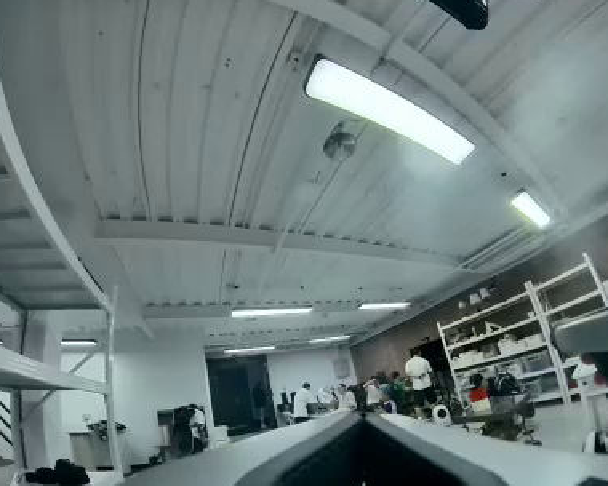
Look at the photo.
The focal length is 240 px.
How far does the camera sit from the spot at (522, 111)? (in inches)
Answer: Estimated at 59.1 in.
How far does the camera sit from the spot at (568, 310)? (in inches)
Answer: Estimated at 89.0 in.
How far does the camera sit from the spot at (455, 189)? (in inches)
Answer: Estimated at 93.3 in.
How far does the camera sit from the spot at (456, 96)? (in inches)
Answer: Estimated at 50.9 in.
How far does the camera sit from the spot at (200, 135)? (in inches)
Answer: Estimated at 65.7 in.
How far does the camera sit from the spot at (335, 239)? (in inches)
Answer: Estimated at 113.6 in.
